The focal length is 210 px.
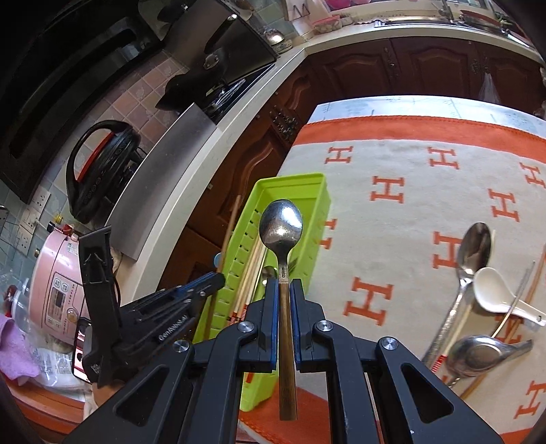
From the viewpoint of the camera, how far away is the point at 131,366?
0.336 ft

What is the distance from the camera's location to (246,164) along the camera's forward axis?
0.492 m

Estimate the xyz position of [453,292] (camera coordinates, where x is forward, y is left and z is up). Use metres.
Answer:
(0.156, -0.177, -0.060)

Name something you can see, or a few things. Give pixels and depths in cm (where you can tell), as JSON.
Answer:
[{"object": "pink rice cooker", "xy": [58, 290]}, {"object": "tray", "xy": [307, 191], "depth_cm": 30.1}, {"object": "white ceramic spoon", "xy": [491, 290]}, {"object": "metal spoon", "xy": [281, 222], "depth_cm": 14.3}, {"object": "steel spoon", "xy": [473, 249]}, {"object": "steel ladle", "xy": [478, 353]}]

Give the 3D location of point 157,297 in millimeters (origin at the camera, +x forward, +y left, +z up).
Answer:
(196, 140, -71)

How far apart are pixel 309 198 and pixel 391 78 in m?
0.744

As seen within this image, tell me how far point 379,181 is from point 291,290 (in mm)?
229

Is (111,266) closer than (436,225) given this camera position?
Yes

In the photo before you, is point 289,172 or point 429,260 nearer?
point 429,260

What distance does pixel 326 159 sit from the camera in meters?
0.340

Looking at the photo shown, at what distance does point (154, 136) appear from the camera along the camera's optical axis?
28.59 inches

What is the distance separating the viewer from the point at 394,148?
0.913ft

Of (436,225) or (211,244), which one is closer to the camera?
(436,225)

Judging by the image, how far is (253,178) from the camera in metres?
0.514

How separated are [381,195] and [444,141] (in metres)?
0.159

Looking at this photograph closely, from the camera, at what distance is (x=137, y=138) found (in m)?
0.401

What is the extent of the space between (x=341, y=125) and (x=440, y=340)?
0.395 meters

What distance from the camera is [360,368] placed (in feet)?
0.182
